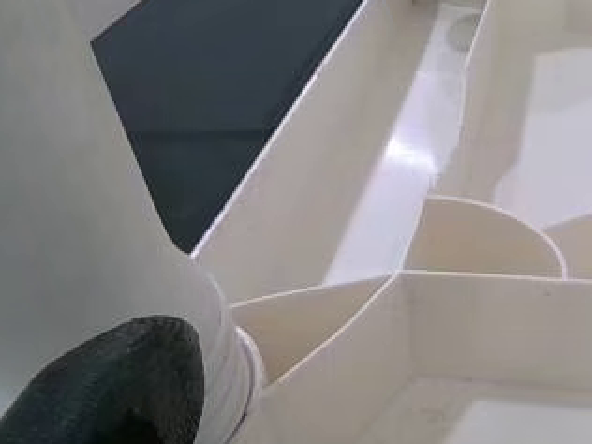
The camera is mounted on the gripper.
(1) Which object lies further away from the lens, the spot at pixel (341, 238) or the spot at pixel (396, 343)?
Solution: the spot at pixel (341, 238)
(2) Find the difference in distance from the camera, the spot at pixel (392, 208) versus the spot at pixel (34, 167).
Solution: about 0.135 meters
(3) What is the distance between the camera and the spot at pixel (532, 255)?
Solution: about 0.166 meters
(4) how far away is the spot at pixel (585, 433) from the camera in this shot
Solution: about 0.150 meters
